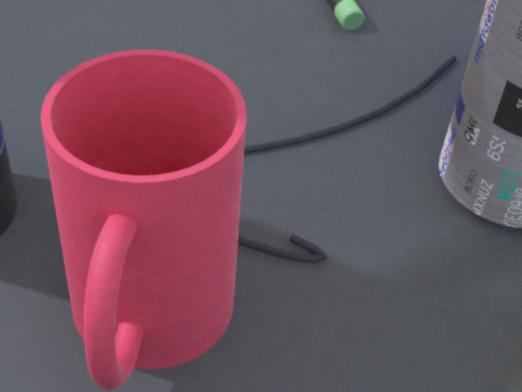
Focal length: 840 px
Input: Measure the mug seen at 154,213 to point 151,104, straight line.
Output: about 6.6 cm
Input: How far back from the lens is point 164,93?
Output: about 31.8 cm
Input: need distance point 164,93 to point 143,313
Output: about 8.3 cm
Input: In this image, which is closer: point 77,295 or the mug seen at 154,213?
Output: the mug seen at 154,213
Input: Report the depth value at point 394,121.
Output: about 45.3 cm
